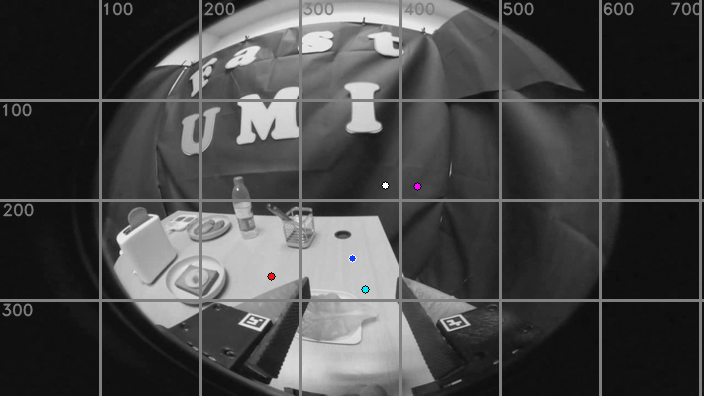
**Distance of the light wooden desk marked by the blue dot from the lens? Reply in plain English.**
Roughly 45.0 cm from the viewpoint.

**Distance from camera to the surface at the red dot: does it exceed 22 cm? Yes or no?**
Yes.

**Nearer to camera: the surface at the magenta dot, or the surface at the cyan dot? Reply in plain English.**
Pretty sure it's the surface at the cyan dot.

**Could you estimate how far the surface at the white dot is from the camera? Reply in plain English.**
Depth: 83.8 cm.

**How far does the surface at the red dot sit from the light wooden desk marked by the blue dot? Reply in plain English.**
About 22.0 cm apart.

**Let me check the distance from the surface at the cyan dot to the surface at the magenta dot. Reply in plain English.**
64.7 cm

